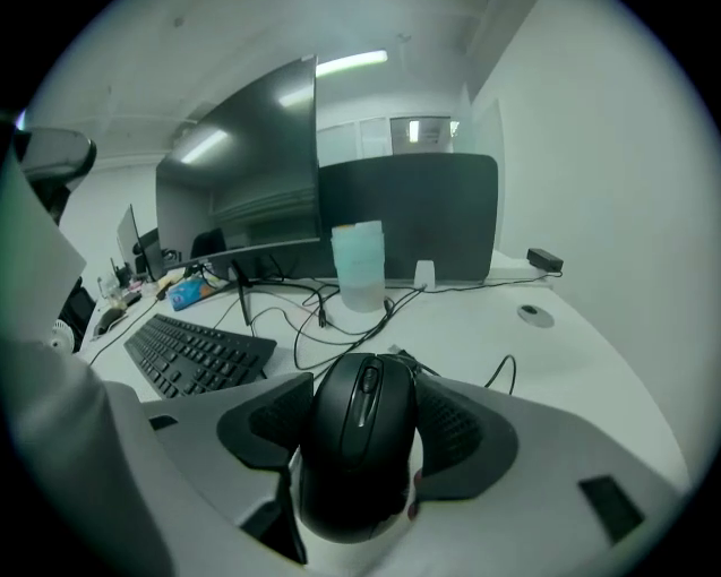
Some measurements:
The camera sees point (349, 196) at a depth of 336 millimetres.
The camera sees point (318, 418) at a depth of 89 millimetres.
The camera sees point (420, 309) at a depth of 313 millimetres.
The camera sees point (345, 143) at a depth of 2475 millimetres.
The camera sees point (365, 137) at a depth of 2379 millimetres.
The camera sees point (385, 433) at a depth of 84 millimetres.
